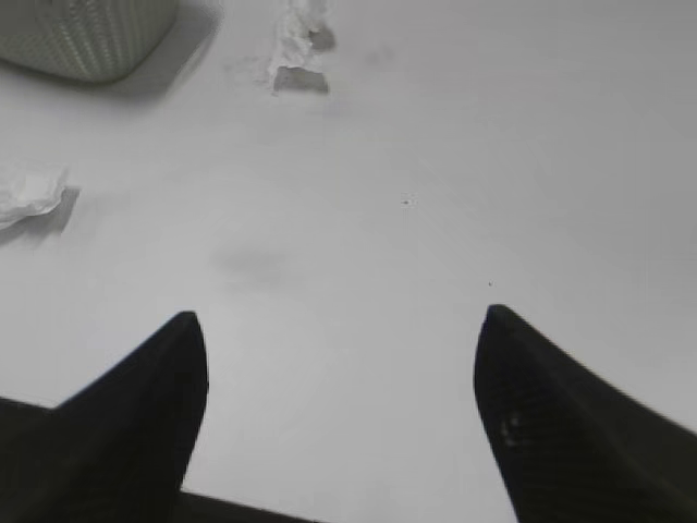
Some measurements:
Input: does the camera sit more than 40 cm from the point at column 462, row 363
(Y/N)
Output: N
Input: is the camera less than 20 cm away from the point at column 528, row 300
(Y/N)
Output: N
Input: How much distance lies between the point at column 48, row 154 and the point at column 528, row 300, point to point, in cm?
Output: 34.7 cm
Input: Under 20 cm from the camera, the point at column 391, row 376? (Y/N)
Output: N
